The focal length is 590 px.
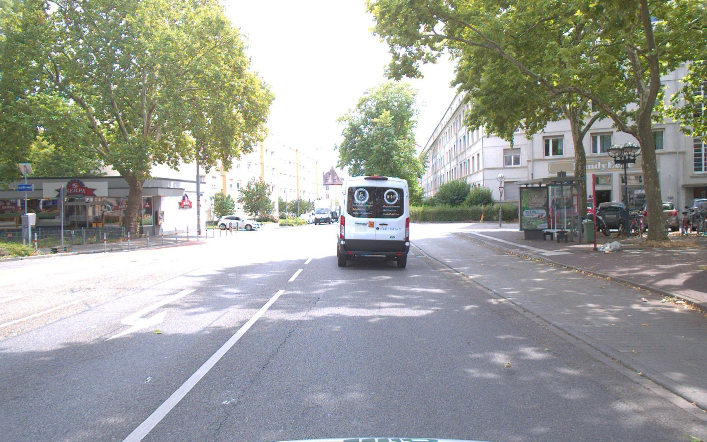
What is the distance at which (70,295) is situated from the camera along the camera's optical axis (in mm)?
12018

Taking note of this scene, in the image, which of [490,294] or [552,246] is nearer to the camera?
[490,294]

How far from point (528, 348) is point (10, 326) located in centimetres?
707

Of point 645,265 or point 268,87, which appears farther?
point 268,87

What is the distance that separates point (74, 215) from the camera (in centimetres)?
4792

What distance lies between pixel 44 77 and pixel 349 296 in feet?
134

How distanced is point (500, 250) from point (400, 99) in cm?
5259

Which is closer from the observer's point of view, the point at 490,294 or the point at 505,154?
the point at 490,294

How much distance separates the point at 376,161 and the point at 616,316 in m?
65.7

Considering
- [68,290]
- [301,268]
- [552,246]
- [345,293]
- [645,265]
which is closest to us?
[345,293]

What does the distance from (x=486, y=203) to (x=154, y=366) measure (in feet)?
150

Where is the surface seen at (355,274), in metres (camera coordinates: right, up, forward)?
(-0.10, -1.36, 14.87)

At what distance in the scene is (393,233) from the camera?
1599cm

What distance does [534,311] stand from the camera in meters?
9.56

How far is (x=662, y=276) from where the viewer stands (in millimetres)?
12598

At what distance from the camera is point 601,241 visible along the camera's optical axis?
73.0 feet

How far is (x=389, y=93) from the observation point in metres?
73.7

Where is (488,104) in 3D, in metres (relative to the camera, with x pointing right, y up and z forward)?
(6.20, 5.18, 28.55)

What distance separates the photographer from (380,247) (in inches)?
628

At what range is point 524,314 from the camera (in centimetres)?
928

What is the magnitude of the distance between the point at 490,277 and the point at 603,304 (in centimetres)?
437

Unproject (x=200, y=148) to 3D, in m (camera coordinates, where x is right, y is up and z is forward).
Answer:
(-12.34, 5.08, 46.20)

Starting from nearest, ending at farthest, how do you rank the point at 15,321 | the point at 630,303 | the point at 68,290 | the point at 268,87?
1. the point at 15,321
2. the point at 630,303
3. the point at 68,290
4. the point at 268,87
